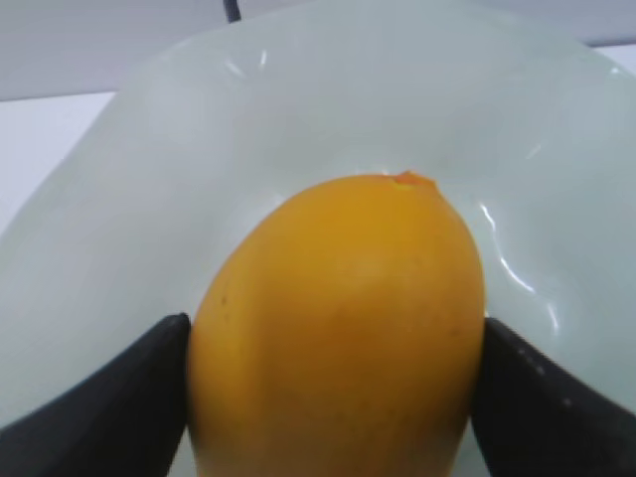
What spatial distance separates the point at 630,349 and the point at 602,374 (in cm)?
1.2

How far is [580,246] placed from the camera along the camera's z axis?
0.145 metres

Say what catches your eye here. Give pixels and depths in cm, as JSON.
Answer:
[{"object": "mango", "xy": [337, 327], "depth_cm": 8.3}]

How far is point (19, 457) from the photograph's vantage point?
64 millimetres

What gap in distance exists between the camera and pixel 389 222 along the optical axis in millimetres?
92

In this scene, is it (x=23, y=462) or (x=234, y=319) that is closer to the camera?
(x=23, y=462)

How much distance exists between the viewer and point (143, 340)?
0.103 metres

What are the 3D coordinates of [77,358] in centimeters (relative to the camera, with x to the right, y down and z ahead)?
(-6.5, 3.7, 13.3)

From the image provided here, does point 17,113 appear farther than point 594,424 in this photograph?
Yes

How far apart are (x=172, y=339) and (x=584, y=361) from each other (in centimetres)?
12.3

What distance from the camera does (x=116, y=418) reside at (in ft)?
0.262

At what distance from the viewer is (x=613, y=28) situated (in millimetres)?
184

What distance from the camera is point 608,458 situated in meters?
0.065

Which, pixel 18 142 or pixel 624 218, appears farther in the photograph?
pixel 18 142

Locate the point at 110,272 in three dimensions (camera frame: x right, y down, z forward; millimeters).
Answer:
(-59, 15, 140)

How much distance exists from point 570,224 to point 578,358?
0.043 metres

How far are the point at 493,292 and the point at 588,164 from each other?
1.97 inches

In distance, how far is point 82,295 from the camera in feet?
0.442
